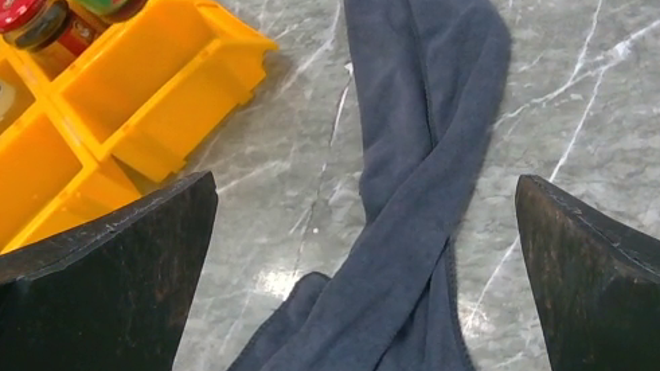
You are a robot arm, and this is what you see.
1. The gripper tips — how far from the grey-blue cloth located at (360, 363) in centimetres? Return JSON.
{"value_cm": 23.9}
